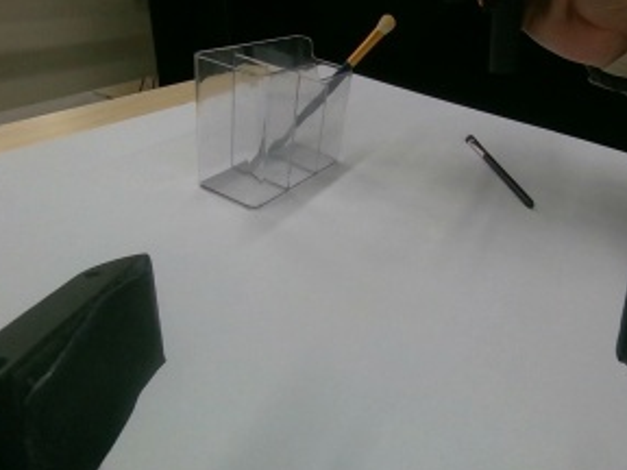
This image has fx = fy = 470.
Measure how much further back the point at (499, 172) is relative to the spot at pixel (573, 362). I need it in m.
About 0.200 m.
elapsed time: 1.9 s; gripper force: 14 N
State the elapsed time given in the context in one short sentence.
The elapsed time is 1.9 s.
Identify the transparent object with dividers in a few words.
A clear plastic organizer
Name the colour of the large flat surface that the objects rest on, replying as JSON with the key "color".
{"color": "white"}
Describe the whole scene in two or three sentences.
A clear plastic holder with several compartments stands on a white surface, with a brush leaning inside it. A slim dark stick-like item lies on the surface to the right, and part of a hand shows at the top right. Dark gripper parts are visible at the left and right edges.
